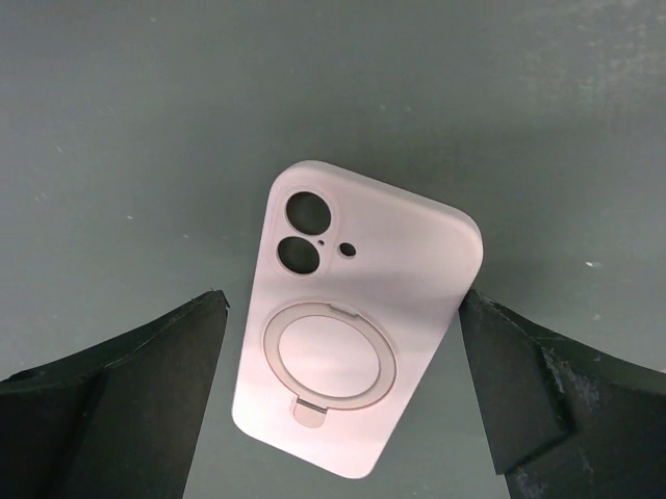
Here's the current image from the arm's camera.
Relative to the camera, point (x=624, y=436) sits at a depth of 62 mm.
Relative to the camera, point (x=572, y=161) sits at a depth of 119 mm.
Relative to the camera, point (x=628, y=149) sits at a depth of 114 mm.
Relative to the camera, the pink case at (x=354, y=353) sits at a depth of 161 mm.
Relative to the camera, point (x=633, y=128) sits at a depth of 111 mm.
